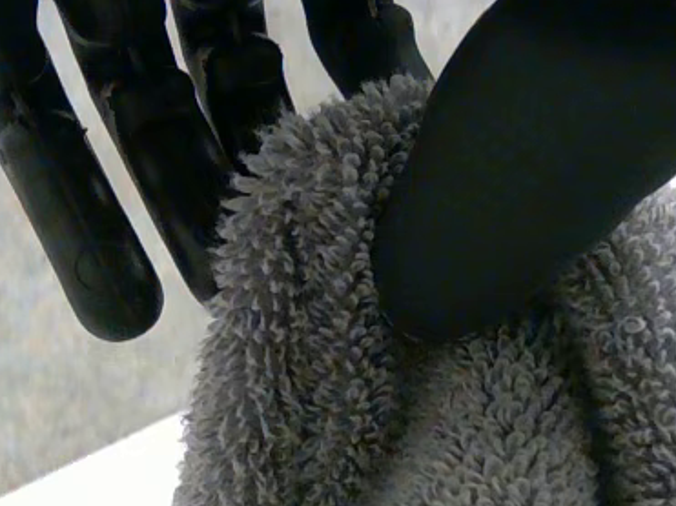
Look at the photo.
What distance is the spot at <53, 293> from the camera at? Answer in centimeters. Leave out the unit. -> 62.2
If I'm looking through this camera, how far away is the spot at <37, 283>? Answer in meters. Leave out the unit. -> 0.615
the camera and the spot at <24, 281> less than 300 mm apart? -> no
